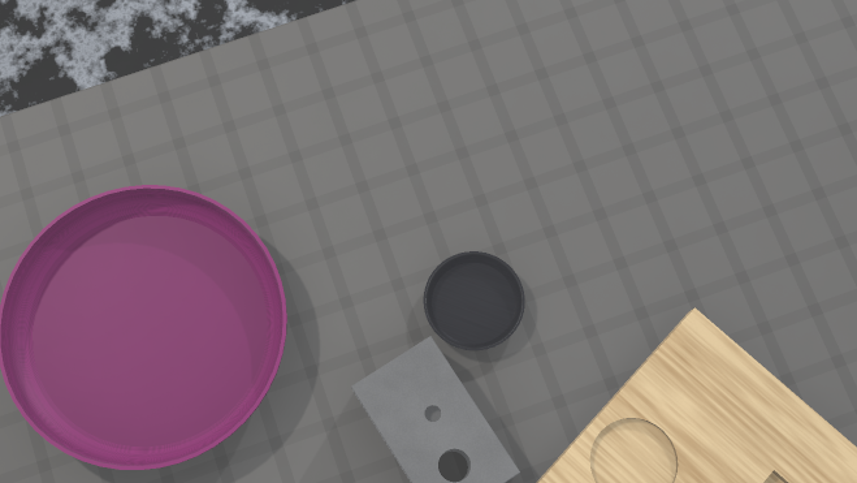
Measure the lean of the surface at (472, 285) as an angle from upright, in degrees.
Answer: 90°
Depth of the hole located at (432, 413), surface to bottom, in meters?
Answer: 0.004 m
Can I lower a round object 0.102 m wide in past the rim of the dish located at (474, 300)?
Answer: no
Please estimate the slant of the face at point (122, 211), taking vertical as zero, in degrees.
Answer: 54°
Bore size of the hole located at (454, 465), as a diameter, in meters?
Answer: 0.018 m
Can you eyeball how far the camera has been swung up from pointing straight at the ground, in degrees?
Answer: 16°
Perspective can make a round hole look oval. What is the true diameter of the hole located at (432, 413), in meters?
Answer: 0.009 m
